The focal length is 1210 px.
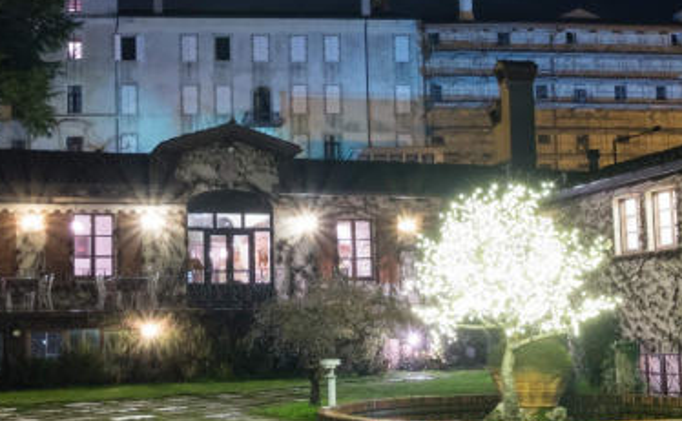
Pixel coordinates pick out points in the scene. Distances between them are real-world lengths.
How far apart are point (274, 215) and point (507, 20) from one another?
42244 millimetres

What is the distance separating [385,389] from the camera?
24.4 meters

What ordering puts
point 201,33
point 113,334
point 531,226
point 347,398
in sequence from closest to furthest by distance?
1. point 531,226
2. point 347,398
3. point 113,334
4. point 201,33

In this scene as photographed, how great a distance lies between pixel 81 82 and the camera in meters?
63.5

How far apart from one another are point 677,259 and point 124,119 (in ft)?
150

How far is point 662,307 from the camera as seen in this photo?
22.1 meters

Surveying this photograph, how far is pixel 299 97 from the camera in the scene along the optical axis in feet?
212

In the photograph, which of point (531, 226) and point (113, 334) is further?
point (113, 334)

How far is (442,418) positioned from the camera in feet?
59.7

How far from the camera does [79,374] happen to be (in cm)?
2821

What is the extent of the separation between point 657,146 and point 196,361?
164ft

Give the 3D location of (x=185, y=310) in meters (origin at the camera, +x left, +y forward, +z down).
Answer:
(3.86, 30.23, 2.47)

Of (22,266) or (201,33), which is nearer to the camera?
(22,266)

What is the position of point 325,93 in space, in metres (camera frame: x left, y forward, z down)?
(0.83, 64.63, -6.27)

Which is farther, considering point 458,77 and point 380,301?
point 458,77

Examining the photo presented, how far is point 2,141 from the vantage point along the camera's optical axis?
2397 inches

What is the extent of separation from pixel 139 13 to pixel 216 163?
33.5 m

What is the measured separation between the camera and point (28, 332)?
2905cm

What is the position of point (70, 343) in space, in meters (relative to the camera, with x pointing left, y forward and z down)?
(6.51, 29.48, 3.19)

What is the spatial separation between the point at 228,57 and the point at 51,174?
112 ft

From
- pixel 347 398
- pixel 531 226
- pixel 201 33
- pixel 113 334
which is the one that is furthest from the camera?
pixel 201 33

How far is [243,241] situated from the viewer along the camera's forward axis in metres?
32.4

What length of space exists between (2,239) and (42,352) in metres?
3.15
